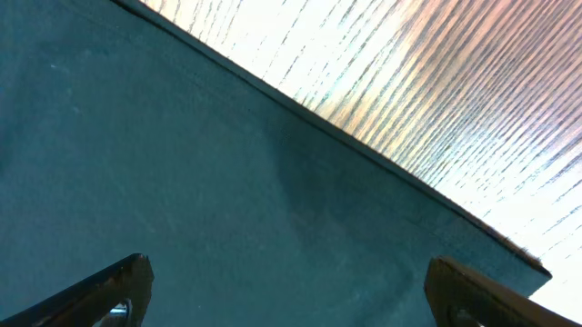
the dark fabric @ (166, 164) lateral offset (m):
left: 0.084
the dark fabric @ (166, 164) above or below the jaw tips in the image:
above
